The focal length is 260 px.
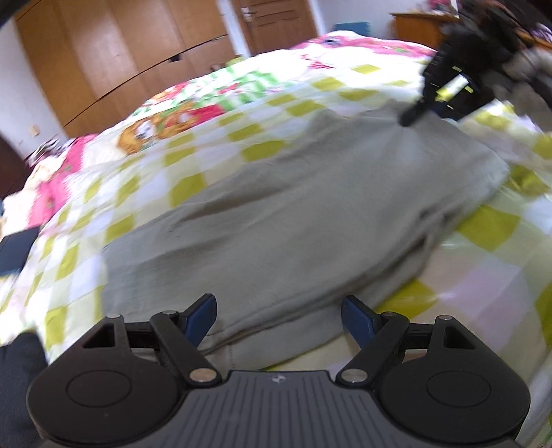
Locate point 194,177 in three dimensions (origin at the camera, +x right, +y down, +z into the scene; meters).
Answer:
(-0.106, -0.077, 0.308)

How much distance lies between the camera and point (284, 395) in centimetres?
5.3

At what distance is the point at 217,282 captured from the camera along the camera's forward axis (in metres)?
0.181

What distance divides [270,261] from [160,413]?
0.139 m

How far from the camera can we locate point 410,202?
0.577 ft

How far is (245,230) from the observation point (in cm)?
20.6

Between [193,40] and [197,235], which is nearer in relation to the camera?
[197,235]

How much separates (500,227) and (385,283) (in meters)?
0.111

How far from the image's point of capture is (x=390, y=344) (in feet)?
0.235

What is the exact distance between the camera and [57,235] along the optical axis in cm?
36.1

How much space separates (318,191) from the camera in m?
0.208

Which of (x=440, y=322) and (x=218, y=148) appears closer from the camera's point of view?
(x=440, y=322)

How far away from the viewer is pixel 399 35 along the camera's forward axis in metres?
1.110

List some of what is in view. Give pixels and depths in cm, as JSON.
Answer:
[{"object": "checked bedspread", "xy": [269, 137], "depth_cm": 33.1}, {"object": "brown door", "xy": [276, 20], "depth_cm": 200.7}]

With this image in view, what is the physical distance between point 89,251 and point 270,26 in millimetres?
2865

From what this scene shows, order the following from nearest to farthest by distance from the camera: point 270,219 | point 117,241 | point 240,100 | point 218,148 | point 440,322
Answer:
point 440,322 → point 270,219 → point 117,241 → point 218,148 → point 240,100

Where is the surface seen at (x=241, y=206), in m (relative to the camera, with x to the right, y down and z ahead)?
(-0.033, -0.028, 0.224)

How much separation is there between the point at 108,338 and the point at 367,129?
0.898 ft
